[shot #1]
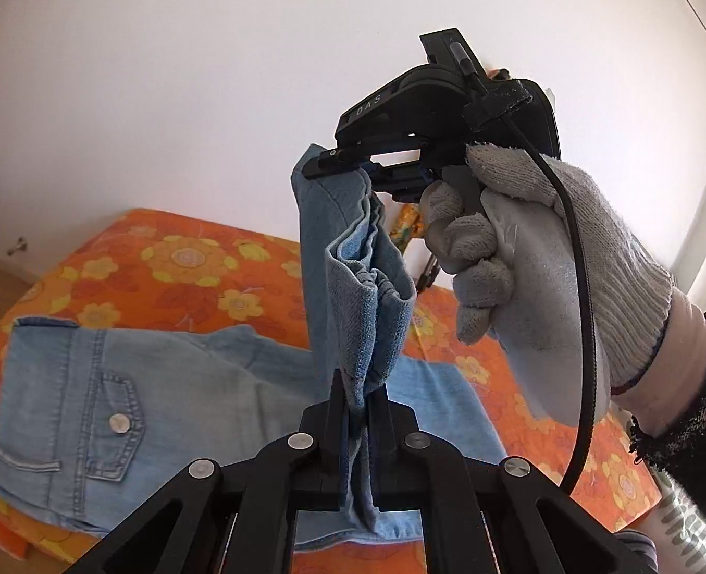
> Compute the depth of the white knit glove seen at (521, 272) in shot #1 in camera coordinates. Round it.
11 cm.
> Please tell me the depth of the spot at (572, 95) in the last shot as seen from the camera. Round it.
53 cm.
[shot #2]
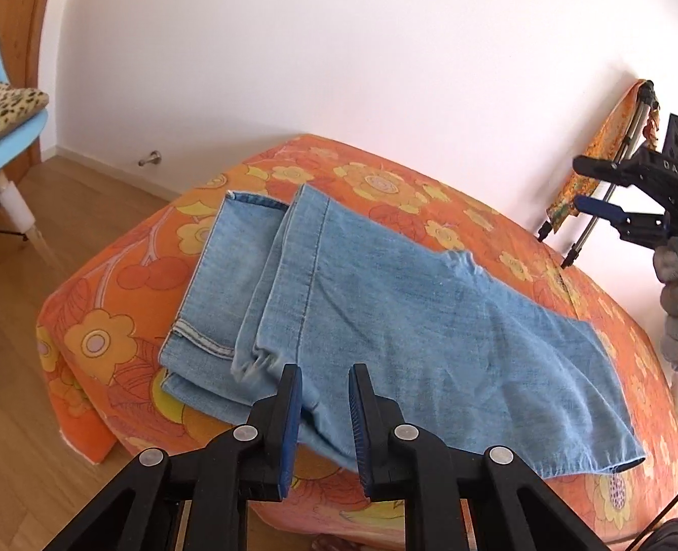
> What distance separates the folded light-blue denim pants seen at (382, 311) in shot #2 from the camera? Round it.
25 cm.
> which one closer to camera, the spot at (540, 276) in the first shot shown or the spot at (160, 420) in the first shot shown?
The spot at (540, 276) in the first shot shown.
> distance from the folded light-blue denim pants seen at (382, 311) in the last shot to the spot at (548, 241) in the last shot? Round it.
65 cm.
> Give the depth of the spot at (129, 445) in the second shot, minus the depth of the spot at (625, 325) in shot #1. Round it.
6 cm.
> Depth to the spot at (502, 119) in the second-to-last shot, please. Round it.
13 cm.
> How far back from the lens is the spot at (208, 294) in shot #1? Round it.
42 cm.
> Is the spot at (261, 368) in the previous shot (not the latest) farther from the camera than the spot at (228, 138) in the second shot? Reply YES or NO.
NO.
